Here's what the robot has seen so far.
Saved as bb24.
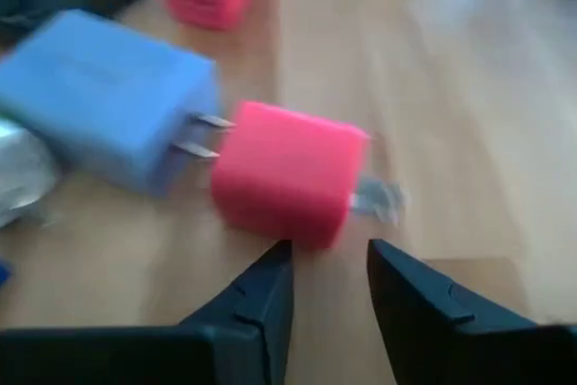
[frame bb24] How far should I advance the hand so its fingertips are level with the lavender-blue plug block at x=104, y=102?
around 1.4 cm
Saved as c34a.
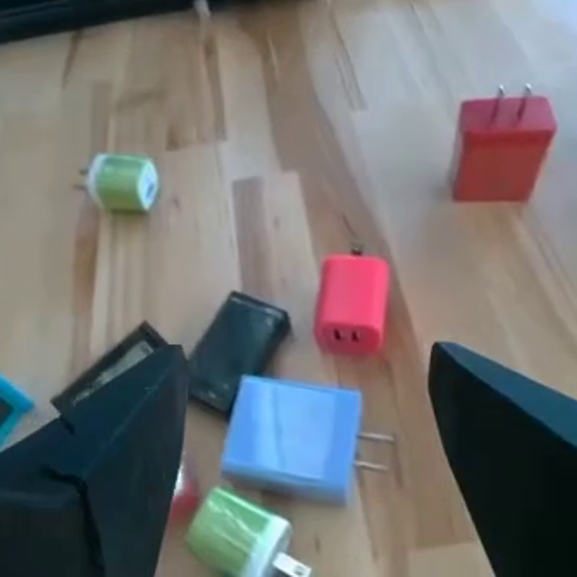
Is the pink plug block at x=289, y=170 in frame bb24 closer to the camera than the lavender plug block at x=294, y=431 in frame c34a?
yes
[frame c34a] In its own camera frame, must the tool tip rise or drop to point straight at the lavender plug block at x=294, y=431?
down
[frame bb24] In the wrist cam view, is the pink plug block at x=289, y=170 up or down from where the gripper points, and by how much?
up: 2.8 cm
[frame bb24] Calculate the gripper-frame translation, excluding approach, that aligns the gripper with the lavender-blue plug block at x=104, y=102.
left: 7.2 cm; up: 4.5 cm
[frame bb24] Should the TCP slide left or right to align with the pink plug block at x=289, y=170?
left
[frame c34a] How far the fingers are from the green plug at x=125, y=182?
around 26.9 cm
